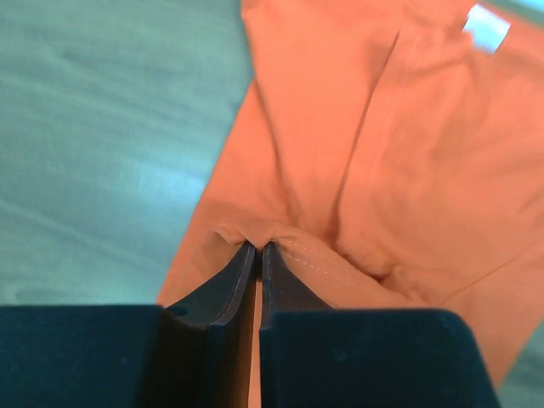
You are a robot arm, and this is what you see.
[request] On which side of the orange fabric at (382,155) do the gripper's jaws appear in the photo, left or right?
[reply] left
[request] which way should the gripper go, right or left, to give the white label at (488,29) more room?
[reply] left
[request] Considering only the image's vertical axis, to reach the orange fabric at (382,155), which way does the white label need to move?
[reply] down
